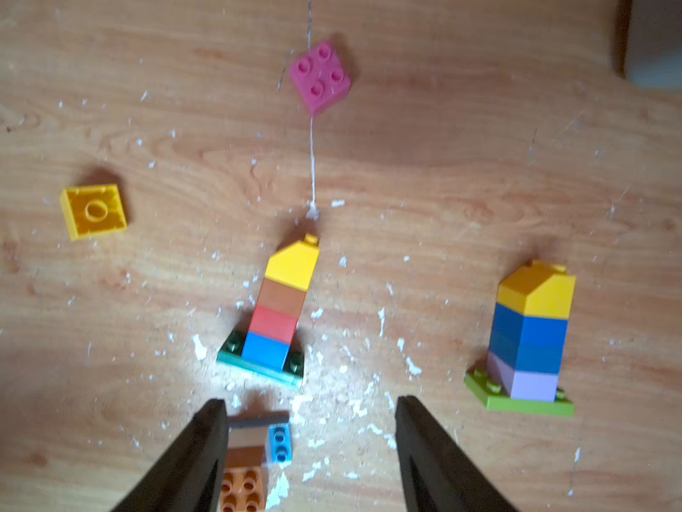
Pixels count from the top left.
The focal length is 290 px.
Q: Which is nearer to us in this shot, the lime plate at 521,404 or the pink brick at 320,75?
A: The pink brick.
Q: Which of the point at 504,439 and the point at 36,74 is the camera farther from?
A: The point at 504,439.
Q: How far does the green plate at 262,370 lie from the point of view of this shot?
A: Around 0.203 meters.
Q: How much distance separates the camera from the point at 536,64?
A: Around 0.227 meters.
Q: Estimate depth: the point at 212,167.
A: Around 0.212 meters.
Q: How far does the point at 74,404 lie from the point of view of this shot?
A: Around 0.225 meters.
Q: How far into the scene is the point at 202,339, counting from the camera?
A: Around 0.229 meters.
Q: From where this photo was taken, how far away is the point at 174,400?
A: Around 0.233 meters.
